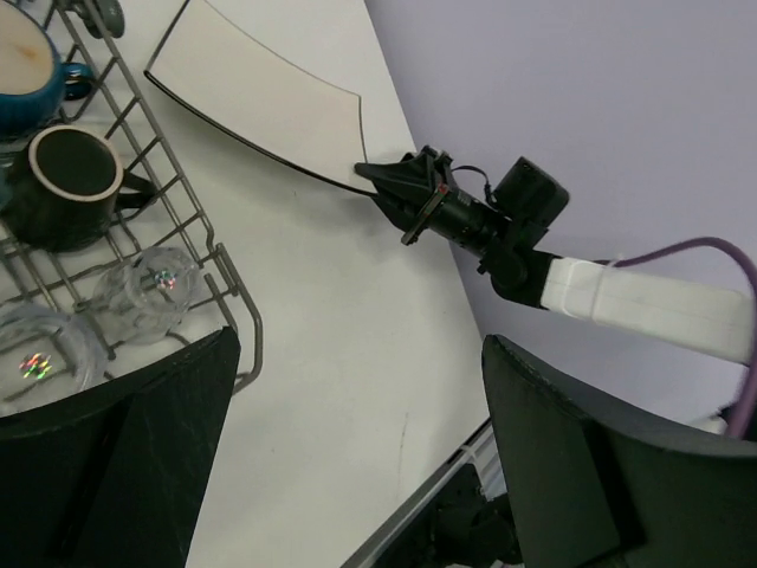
<question>how much do we shift the wrist sideways to center the fingers on the dish rack at column 59, row 281
No need to be exact. Don't use digits.</question>
<answer>Twenty-three centimetres to the left.</answer>
<question>How far should I advance the hand so its fingertips are level with the dish rack at column 59, row 281? No need to be exact. Don't use digits.</question>
<answer>Thirteen centimetres.</answer>
